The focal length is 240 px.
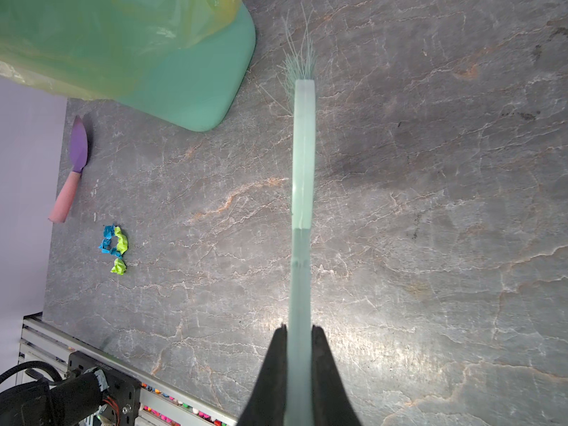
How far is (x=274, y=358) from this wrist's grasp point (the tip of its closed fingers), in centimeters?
2.1

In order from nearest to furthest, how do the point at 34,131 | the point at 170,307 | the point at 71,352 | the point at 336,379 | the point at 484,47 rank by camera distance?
the point at 336,379
the point at 484,47
the point at 170,307
the point at 71,352
the point at 34,131

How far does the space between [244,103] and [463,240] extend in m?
0.32

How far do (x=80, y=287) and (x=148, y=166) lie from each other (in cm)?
28.9

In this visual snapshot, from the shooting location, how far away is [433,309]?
0.764 feet

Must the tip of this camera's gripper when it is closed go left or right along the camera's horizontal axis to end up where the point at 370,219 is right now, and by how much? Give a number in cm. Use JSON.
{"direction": "right", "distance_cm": 9.3}

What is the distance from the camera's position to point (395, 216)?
9.93 inches

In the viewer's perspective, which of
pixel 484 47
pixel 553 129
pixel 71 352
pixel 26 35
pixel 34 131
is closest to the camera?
pixel 26 35

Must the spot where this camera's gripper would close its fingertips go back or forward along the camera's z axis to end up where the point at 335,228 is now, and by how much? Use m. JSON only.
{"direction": "forward", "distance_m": 0.186}

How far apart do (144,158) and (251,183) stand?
24.2 cm

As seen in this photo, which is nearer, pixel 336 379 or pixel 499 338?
pixel 336 379

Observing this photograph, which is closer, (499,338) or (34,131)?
(499,338)

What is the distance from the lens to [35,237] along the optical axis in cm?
61.0

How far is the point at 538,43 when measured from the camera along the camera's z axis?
203mm

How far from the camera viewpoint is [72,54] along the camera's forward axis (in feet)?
0.64

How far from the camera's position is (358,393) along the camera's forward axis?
262 mm

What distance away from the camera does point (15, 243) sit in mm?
586

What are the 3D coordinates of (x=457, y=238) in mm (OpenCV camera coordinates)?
(171, 23, 226)

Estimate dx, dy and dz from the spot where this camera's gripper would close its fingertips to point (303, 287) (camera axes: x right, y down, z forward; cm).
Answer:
(0.4, -2.1, -0.2)

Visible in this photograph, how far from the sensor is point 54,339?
545mm

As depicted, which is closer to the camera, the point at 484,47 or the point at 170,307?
the point at 484,47

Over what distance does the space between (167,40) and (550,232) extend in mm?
382

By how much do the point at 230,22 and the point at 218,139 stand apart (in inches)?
5.76

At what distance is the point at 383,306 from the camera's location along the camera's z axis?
0.25 m

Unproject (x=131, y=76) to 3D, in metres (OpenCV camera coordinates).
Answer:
(-0.147, -0.125, 0.237)

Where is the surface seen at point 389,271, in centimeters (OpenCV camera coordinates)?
(11.4, 5.8, 25.2)

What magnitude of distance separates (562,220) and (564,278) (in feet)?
0.15
